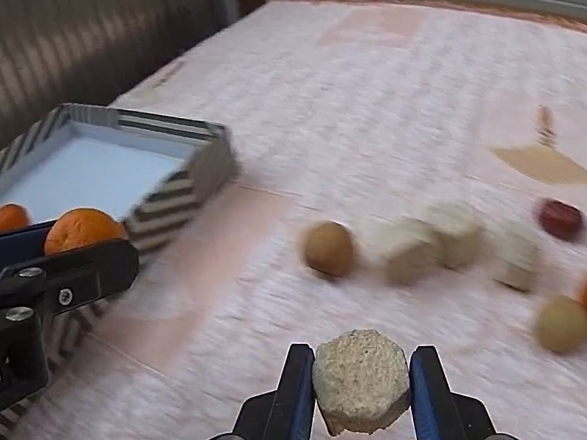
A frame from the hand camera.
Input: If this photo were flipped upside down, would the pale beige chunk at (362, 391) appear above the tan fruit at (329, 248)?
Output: yes
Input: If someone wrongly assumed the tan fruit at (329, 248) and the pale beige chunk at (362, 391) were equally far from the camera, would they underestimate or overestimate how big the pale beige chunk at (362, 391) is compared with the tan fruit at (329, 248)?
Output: overestimate
